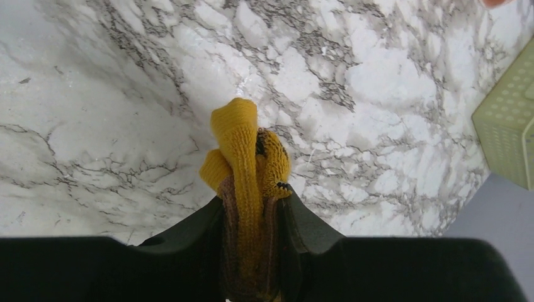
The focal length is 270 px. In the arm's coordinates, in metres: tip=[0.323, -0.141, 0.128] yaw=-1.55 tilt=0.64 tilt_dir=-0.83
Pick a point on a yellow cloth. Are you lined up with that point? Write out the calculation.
Yellow cloth: at (260, 170)
Going straight down, the gripper lands at: (194, 122)
Gap right in the image ≈ -0.005 m, after correcting for the viewing angle (in raw pixels, the point is right of the landing spot)
Gap up in the image ≈ 0.020 m, after correcting for the viewing angle (in raw pixels, the point is below the landing spot)
Image right, in the arm's axes = (cos(yaw), sin(yaw)) = (cos(-1.55), sin(-1.55)) = (0.021, -1.000)
Image up, in the arm's axes = (-sin(yaw), cos(yaw)) = (1.000, 0.021)
Move = gap right × image right + gap up × image up = -0.005 × (0.021, -1.000) + 0.020 × (1.000, 0.021) = (0.020, 0.005) m
Goal = tip + move = (0.323, -0.141) + (0.020, 0.005) = (0.343, -0.136) m
Distance to move = √(0.020² + 0.005²) = 0.021 m
Lined up (within 0.02 m)? 0.021 ≥ 0.02, so no
